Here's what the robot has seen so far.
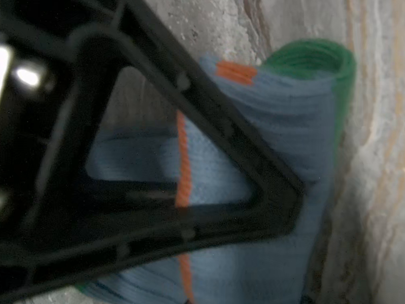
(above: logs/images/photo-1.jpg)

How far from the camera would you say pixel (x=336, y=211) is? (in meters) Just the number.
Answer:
0.083
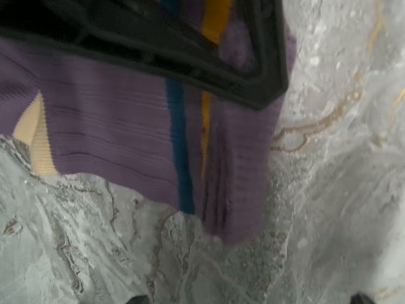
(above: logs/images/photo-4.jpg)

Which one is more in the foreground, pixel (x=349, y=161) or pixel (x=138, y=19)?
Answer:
pixel (x=138, y=19)
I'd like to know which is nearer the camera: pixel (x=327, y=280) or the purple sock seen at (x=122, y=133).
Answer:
pixel (x=327, y=280)
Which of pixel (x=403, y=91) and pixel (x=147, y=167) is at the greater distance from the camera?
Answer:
pixel (x=147, y=167)
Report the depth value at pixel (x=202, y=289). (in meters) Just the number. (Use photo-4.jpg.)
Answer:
0.184
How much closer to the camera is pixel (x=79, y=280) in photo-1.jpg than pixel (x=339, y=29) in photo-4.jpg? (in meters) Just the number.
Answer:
0.030
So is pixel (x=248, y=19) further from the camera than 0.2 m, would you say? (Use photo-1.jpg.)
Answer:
No.
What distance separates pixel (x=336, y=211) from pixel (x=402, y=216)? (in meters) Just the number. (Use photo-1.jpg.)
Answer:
0.020
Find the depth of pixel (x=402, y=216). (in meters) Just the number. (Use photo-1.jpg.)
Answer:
0.070
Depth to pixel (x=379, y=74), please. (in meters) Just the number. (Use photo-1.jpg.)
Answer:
0.071
